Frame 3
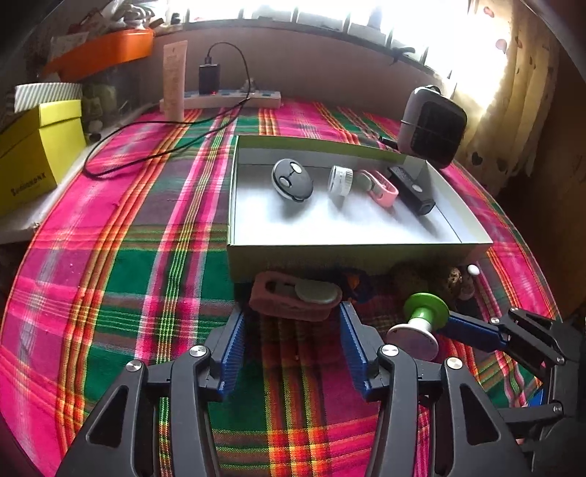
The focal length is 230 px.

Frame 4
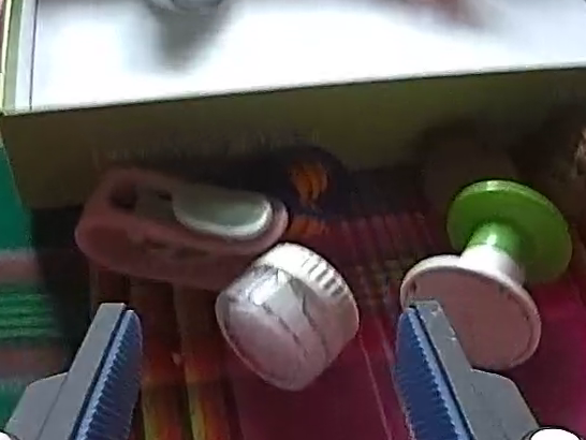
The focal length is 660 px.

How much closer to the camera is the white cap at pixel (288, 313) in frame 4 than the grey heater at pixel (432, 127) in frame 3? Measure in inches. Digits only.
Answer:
5.7
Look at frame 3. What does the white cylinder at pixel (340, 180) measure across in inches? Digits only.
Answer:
0.8
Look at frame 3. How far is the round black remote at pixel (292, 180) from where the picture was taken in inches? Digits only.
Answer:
7.3
